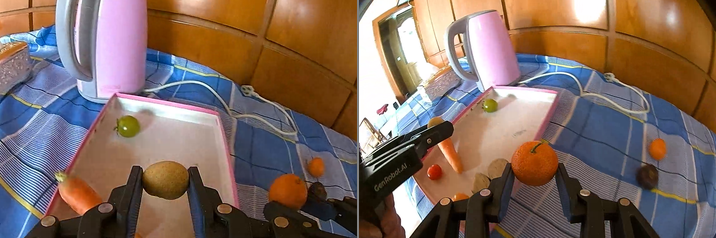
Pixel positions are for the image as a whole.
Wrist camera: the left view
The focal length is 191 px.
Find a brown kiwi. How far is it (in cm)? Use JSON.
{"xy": [165, 180], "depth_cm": 10.1}
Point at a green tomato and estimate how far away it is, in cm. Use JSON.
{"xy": [128, 126], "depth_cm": 26.0}
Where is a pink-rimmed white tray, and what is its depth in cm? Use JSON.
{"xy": [215, 141], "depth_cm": 29.2}
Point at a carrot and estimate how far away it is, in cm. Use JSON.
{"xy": [78, 195], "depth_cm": 15.1}
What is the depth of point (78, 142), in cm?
25.2
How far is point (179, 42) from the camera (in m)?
0.46
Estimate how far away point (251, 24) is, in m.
0.39
